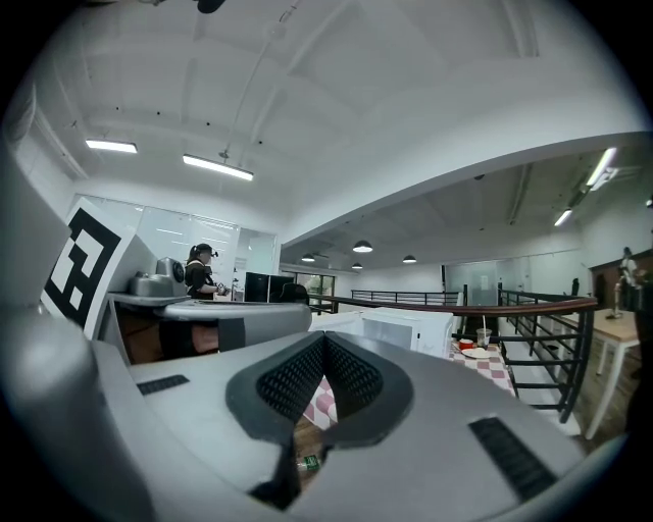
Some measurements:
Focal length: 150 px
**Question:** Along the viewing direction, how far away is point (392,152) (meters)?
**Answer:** Somewhere near 1.588 m.

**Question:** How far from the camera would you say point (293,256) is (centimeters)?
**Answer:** Around 615.8 cm.

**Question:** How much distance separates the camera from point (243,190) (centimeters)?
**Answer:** I'd estimate 328.9 cm.

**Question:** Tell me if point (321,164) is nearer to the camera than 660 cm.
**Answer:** Yes.

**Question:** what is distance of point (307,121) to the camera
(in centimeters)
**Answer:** About 209.2 cm from the camera.

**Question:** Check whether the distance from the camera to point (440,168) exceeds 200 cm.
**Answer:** No.

